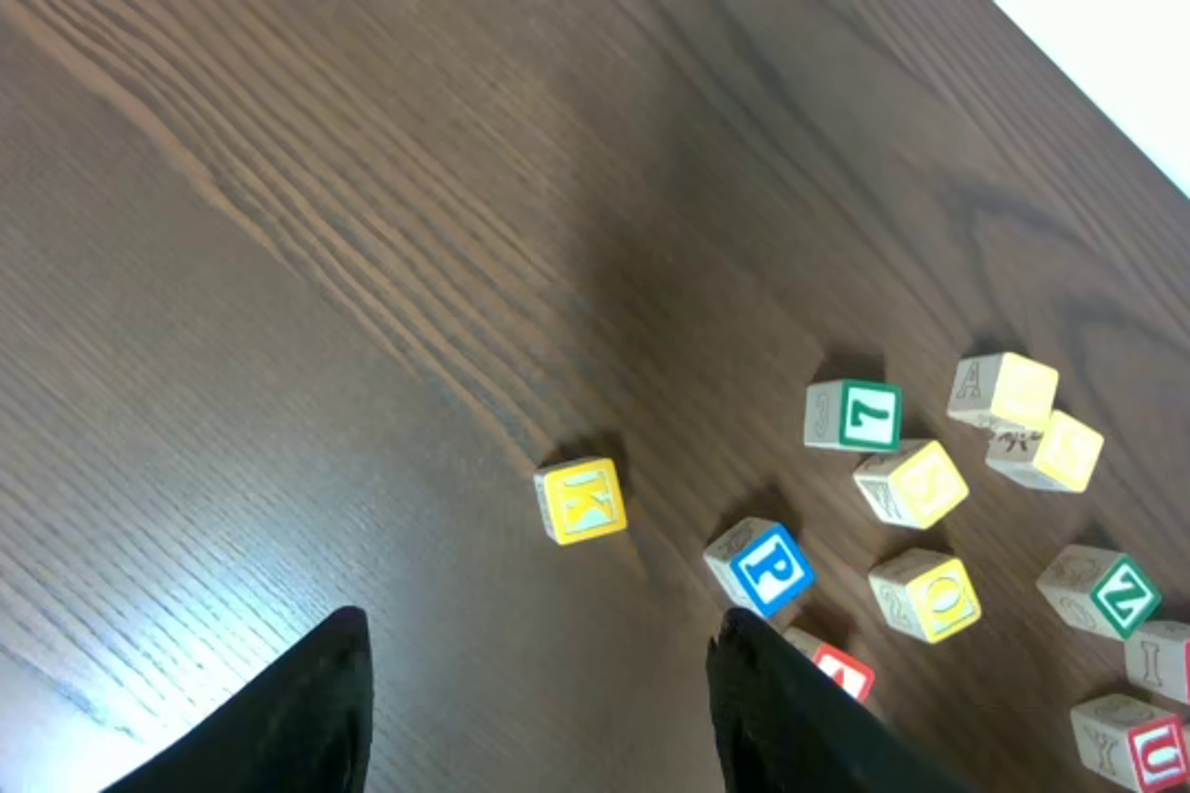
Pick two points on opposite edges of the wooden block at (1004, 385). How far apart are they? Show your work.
True size ≈ 3.6 cm
Opposite edges: (995, 428), (1012, 353)
Size in pixels = sqrt((1012 - 995)^2 + (428 - 353)^2) = 77 px
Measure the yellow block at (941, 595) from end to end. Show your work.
True size ≈ 3.0 cm
Opposite edges: (931, 570), (956, 631)
Size in pixels = sqrt((956 - 931)^2 + (631 - 570)^2) = 66 px
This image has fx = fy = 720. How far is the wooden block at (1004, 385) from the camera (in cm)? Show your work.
Depth = focal length * true size / size in pixels = 720 * 3.6 / 77 = 33.7 cm
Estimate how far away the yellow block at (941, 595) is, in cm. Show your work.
Depth = focal length * true size / size in pixels = 720 * 3.0 / 66 = 32.7 cm
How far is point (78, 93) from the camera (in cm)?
30.4
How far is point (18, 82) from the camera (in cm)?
30.1
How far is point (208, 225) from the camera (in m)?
0.31
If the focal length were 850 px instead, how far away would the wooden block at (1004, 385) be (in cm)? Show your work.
Depth = focal length * true size / size in pixels = 850 * 3.6 / 77 = 39.7 cm
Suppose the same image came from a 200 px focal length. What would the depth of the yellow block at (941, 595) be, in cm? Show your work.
Depth = focal length * true size / size in pixels = 200 * 3.0 / 66 = 9.1 cm
